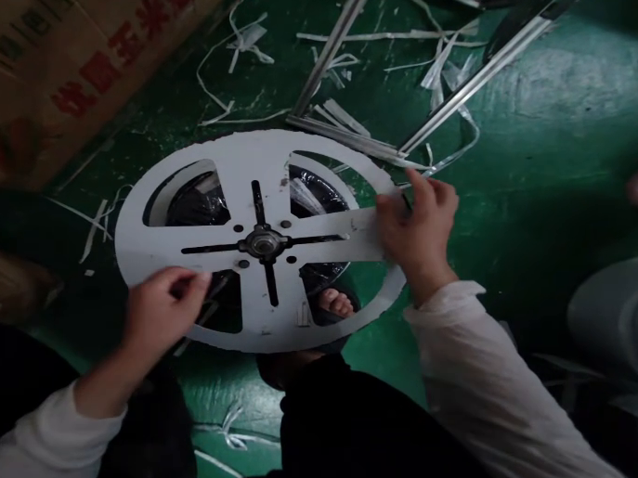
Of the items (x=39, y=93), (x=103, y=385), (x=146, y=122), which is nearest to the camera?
(x=103, y=385)

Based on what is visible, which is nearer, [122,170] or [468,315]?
[468,315]

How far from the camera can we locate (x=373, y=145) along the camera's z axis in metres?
0.541

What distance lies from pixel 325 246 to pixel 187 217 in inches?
8.03

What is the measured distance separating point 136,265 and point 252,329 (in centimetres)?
18.5

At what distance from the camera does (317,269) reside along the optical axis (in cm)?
47.2

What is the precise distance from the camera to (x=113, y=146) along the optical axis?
1.451 ft

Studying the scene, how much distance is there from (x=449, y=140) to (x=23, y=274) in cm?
81.7

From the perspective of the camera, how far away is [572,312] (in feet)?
2.379

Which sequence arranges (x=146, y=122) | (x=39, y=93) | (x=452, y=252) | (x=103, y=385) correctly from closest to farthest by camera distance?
(x=103, y=385) < (x=39, y=93) < (x=146, y=122) < (x=452, y=252)

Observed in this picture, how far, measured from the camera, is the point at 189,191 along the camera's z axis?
39.5 centimetres

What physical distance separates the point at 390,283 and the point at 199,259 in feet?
0.809

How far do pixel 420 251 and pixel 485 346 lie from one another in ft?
0.387

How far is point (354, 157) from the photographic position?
0.369 metres

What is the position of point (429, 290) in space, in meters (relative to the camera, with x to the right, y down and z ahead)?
(0.106, 0.067, 0.334)

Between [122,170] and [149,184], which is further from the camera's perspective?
[122,170]

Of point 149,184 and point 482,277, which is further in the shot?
point 482,277

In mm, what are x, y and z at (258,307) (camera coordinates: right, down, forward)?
(-79, 117, 381)

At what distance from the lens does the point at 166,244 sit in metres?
0.340

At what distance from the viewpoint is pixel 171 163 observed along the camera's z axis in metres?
0.320

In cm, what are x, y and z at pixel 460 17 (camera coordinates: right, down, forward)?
(24.8, -52.4, 54.4)

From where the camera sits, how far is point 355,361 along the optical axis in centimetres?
61.0

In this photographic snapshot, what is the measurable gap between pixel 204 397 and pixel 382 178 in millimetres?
605
